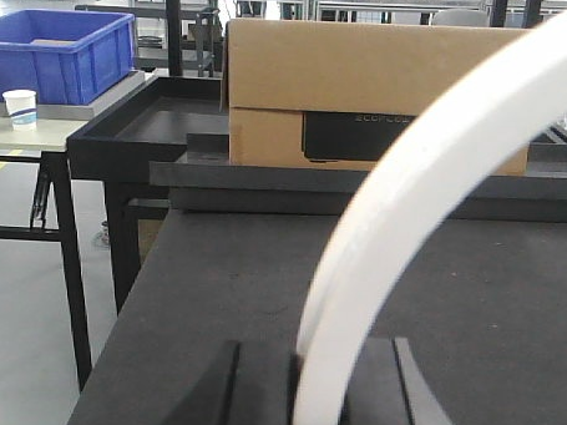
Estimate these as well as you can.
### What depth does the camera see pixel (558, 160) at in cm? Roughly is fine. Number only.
116

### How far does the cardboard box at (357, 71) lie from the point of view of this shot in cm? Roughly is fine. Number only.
89

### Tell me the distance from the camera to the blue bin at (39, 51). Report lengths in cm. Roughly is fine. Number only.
144

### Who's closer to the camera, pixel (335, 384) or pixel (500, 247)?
pixel (335, 384)

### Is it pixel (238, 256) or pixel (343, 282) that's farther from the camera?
pixel (238, 256)

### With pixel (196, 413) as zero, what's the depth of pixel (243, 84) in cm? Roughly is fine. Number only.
81

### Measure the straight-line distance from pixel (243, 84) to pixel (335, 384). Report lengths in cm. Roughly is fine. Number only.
84

